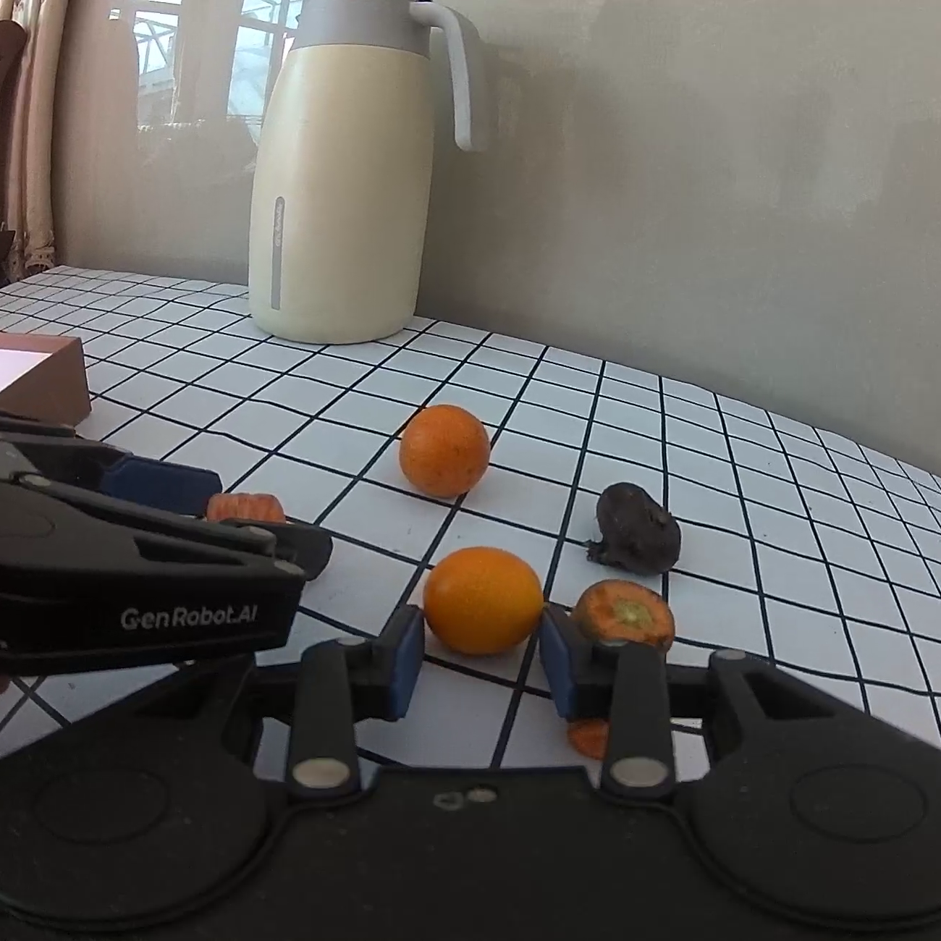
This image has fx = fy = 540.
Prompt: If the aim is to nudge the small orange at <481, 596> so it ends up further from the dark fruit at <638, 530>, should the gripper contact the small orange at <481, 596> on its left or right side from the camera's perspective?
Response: right

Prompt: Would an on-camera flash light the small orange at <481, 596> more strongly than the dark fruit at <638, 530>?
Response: yes

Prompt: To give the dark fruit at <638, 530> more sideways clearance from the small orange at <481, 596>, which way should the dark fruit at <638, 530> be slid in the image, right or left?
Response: right

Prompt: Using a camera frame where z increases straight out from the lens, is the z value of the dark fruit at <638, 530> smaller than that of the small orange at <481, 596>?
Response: no

